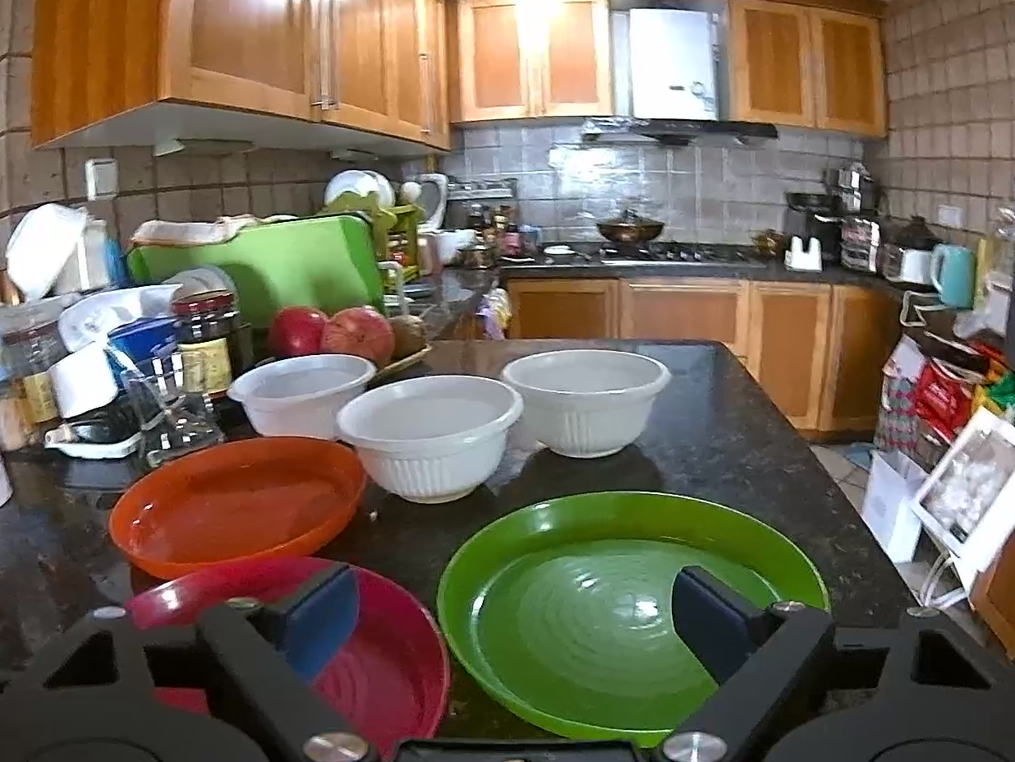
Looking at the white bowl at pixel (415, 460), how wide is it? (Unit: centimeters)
10.1 cm
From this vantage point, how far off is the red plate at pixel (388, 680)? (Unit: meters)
0.252 m
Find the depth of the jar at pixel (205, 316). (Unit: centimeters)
52.4 cm
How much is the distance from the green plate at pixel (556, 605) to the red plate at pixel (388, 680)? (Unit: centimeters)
9.6 cm
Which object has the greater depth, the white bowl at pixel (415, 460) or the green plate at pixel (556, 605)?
the white bowl
